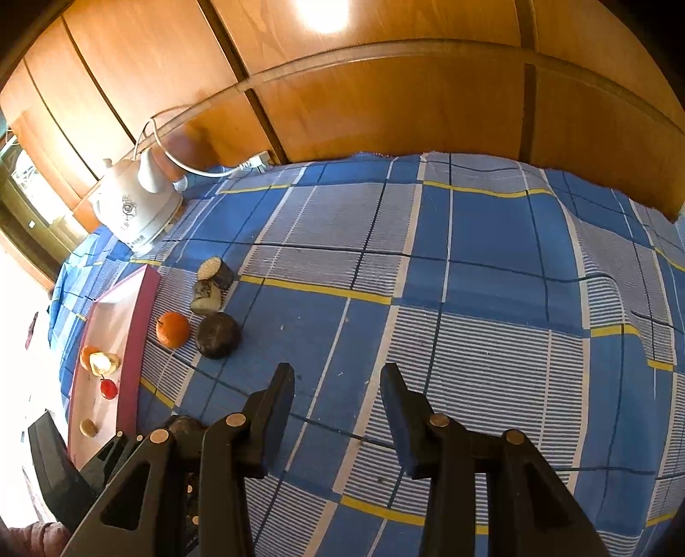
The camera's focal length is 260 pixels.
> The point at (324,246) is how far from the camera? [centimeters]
26 cm
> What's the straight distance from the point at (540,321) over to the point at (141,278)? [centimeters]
45 cm
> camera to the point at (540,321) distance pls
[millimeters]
163 mm
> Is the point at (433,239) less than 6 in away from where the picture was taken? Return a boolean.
False
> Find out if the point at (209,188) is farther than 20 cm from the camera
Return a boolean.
True
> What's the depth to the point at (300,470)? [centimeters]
16 cm
